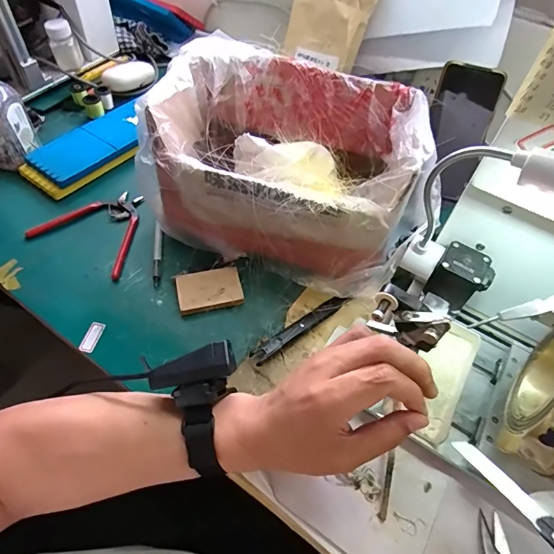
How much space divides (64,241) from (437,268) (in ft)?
1.433

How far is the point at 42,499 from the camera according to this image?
35.2 cm

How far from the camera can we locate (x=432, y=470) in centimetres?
37.9

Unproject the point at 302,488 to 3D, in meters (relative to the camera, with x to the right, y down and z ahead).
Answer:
(0.023, 0.187, 0.362)

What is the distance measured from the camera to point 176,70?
435 millimetres

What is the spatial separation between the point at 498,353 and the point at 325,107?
1.099ft

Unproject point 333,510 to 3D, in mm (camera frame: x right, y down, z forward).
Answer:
(49, 204, 357)

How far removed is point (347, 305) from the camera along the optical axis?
47.7 cm

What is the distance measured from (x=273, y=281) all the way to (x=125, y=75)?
45.9 cm

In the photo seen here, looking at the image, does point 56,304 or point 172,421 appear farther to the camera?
point 56,304

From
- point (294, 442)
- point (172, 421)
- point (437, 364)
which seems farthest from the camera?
point (437, 364)

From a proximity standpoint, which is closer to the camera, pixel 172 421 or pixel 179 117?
pixel 172 421

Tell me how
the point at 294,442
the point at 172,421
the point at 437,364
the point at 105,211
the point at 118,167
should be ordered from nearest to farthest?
the point at 294,442 < the point at 172,421 < the point at 437,364 < the point at 105,211 < the point at 118,167

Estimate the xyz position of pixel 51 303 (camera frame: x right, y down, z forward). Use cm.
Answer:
(-25.1, 3.0, 45.5)

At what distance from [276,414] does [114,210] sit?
14.47 inches

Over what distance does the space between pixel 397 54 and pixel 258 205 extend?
36.8 cm

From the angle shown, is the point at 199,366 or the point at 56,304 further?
the point at 56,304

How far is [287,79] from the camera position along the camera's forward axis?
0.487 m

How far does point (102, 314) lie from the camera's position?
44.9 centimetres

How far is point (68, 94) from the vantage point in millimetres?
667

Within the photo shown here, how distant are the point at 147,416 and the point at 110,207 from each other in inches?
12.06

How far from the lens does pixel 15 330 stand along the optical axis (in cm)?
80.6

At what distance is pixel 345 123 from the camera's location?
492mm
